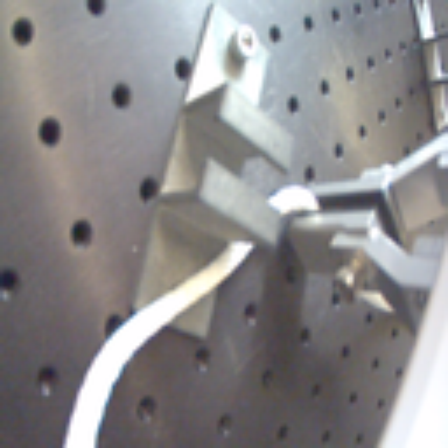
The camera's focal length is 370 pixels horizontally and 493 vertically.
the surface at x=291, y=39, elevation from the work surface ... 0.000 m
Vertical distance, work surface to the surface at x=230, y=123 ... 0.027 m
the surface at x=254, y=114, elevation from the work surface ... 0.027 m
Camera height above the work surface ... 0.105 m
